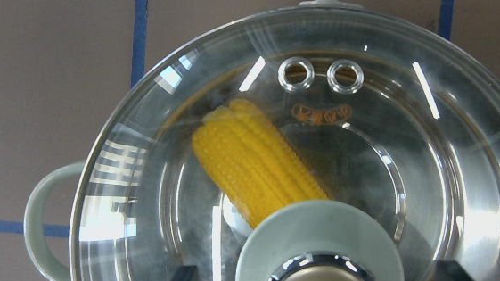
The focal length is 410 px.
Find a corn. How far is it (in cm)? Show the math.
Pixel: (241, 148)
Edges: (222, 190), (286, 142)
Apparent size = sqrt((286 - 222)^2 + (190 - 142)^2) = 80 px
True size: about 4.9 cm
Depth = focal length * true size / apparent size = 410 * 4.9 / 80 = 25.1 cm
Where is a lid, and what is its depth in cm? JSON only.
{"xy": [403, 130], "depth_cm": 27.5}
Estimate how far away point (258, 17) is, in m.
0.195
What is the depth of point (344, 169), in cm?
30.4
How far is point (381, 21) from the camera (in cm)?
19.7
